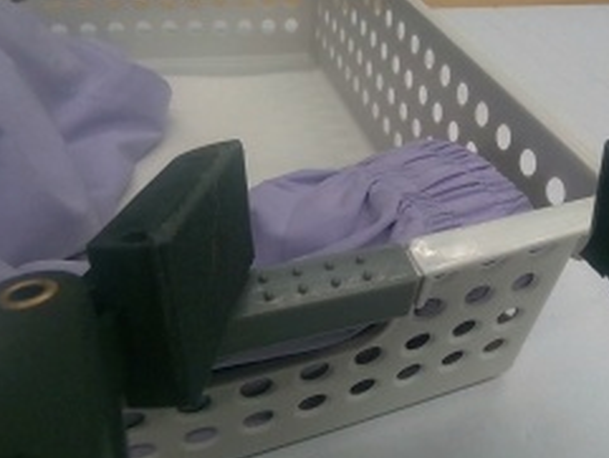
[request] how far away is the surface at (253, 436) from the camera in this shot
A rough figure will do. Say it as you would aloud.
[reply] sixteen centimetres
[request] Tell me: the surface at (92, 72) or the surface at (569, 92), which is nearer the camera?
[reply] the surface at (92, 72)
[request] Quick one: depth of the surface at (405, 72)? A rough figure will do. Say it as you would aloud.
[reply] twenty-four centimetres
